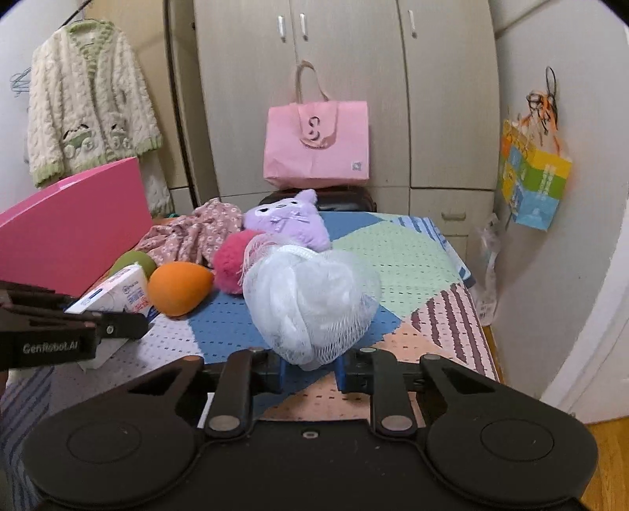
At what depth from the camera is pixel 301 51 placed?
29.82 inches

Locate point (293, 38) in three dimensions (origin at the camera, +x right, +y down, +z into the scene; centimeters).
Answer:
(-5.4, -77.3, 73.5)

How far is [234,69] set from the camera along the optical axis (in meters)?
0.808

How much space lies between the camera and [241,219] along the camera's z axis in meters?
0.285

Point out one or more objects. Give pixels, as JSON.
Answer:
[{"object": "white mesh bath puff", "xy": [311, 303]}]

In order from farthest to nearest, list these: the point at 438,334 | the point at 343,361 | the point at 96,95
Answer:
the point at 96,95, the point at 438,334, the point at 343,361

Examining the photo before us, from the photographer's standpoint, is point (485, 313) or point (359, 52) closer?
point (359, 52)

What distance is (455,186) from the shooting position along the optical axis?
0.934 meters

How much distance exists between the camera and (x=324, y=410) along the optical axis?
13.2cm

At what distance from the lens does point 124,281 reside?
0.185 metres

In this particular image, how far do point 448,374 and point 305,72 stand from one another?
3.271 feet

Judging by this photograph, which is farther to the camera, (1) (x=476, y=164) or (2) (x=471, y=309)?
(1) (x=476, y=164)

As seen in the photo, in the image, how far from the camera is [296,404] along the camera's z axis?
13.6cm

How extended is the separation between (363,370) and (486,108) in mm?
1079

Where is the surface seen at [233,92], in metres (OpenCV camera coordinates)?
(-0.263, -0.629, 0.853)

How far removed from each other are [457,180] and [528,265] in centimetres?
40.0

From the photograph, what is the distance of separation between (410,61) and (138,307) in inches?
39.49

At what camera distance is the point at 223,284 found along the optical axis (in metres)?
0.212
